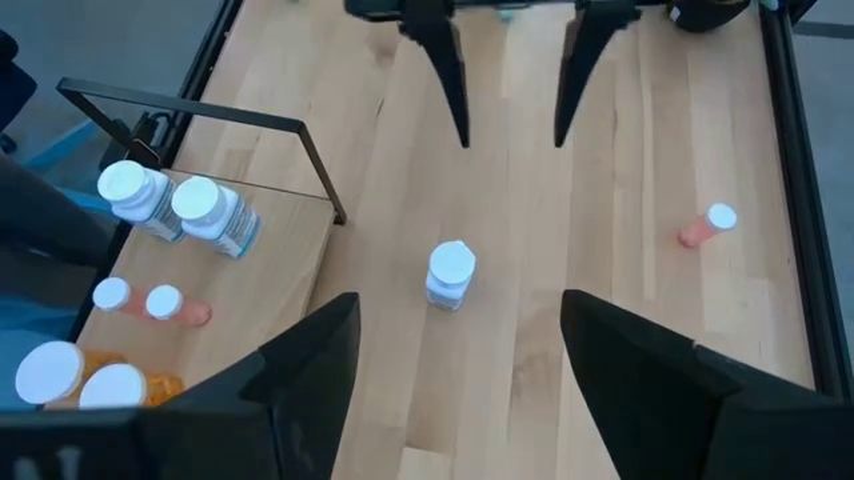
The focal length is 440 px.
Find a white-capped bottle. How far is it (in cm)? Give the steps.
Location: (135, 187)
Opposite edges: (133, 222), (157, 172)
Size in pixels = √((157 - 133)² + (222 - 172)²) = 55 px
Actual size ≈ 4.9 cm
Depth = focal length × actual size / size in pixels = 440 × 4.9 / 55 = 39.2 cm
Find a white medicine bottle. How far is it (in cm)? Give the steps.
Location: (451, 258)
Opposite edges: (430, 267), (470, 280)
Size in pixels = √((470 - 430)² + (280 - 267)²) = 42 px
Actual size ≈ 3.7 cm
Depth = focal length × actual size / size in pixels = 440 × 3.7 / 42 = 38.8 cm
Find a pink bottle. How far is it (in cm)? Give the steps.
Location: (718, 220)
Opposite edges: (680, 238), (735, 210)
Size in pixels = √((735 - 680)² + (238 - 210)²) = 62 px
Actual size ≈ 5.9 cm
Depth = focal length × actual size / size in pixels = 440 × 5.9 / 62 = 41.9 cm
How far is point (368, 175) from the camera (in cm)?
50.8
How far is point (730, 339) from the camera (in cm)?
43.2
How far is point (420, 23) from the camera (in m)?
0.226
